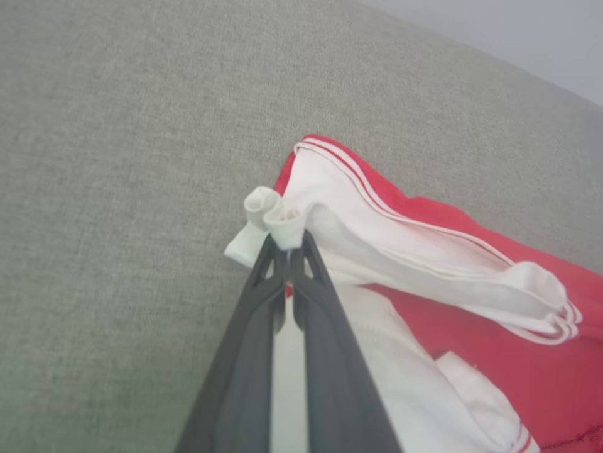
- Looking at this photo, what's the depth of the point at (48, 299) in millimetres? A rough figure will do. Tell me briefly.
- It's roughly 127 millimetres from the lens.
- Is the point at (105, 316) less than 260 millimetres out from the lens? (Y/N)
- Y
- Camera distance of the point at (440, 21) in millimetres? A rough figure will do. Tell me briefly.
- Roughly 494 millimetres from the viewpoint.
